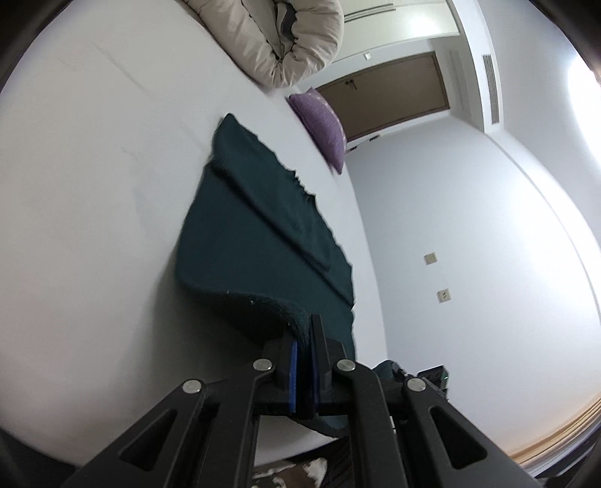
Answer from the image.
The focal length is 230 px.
Input: is pixel <403, 152> nearer to camera compared to pixel <275, 264>
Output: No.
Input: Depth estimate for pixel <168, 323>, please. A rough figure will do.
Output: Pixel <168, 323> sits about 7 in away.
Input: Please tell me the depth of pixel <115, 252> as seen from the camera. A rough figure will do.
Output: 5 in.
Input: is pixel <397, 257> more distant from the lens than pixel <129, 310>
Output: Yes.
Input: does pixel <420, 123> sit further than 58 in away from the lens
Output: Yes.
Input: How far is it from pixel <275, 264> over to pixel <403, 152>? A rough figure will do.
Output: About 104 in.
Input: Pixel <420, 123> is how far from pixel <129, 310>? A rough figure will do.
Output: roughly 134 in
